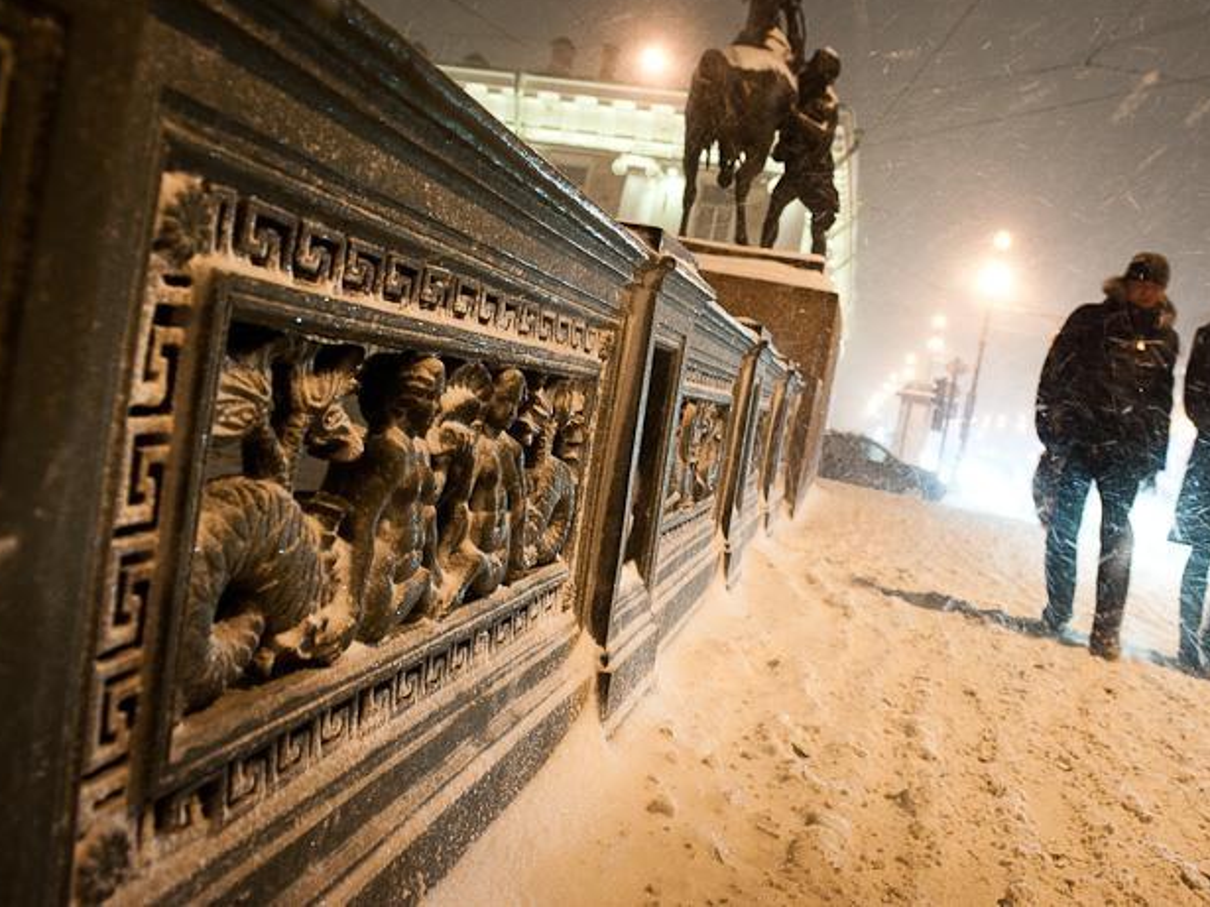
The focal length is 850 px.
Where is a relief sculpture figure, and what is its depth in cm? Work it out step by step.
Pixel: (268, 528)
Endpoints: (217, 697), (300, 347)
Size in pixels = √((300 - 217)² + (697 - 347)²) = 360 px
Physical size ≈ 52.5 cm
Distance = focal length × physical size / size in pixels = 850 × 52.5 / 360 = 124.0 cm
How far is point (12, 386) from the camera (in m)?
0.956
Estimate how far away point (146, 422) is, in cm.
108.6
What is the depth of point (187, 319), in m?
1.111
